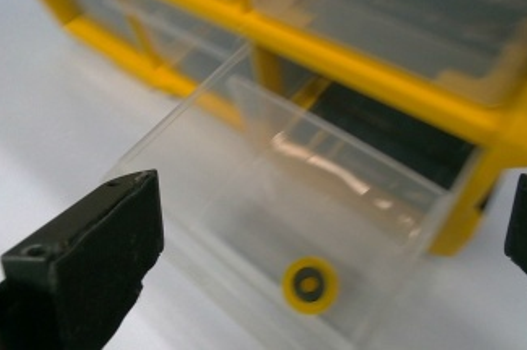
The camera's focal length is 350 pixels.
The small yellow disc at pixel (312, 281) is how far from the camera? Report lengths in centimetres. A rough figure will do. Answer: 19
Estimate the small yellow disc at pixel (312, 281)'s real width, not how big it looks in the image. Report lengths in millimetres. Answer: 29
